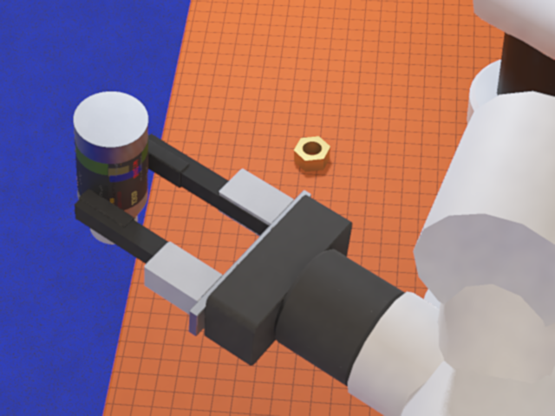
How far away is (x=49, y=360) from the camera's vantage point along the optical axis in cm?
203.5

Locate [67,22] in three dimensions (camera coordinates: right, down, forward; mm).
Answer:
(-355, -314, 2517)

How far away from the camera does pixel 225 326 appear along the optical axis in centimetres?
83.4

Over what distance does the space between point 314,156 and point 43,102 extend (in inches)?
49.37

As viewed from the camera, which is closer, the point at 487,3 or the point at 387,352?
the point at 387,352

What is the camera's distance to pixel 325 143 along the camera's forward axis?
47.72 inches

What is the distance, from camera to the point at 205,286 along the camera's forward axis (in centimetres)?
84.6

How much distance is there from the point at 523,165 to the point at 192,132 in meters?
0.52

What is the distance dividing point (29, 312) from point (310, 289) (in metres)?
1.32

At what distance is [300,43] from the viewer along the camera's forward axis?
1.32m

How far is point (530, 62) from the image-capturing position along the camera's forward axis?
1.16 m

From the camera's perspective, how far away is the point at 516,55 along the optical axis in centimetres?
116.1

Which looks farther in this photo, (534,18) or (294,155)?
(294,155)

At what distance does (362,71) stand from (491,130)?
20.14 inches

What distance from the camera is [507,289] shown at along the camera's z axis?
771 millimetres

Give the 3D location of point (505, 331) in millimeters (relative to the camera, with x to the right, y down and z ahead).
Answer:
(118, 64, 776)

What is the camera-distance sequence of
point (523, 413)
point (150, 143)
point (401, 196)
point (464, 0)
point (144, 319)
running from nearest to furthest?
point (523, 413) < point (150, 143) < point (144, 319) < point (401, 196) < point (464, 0)
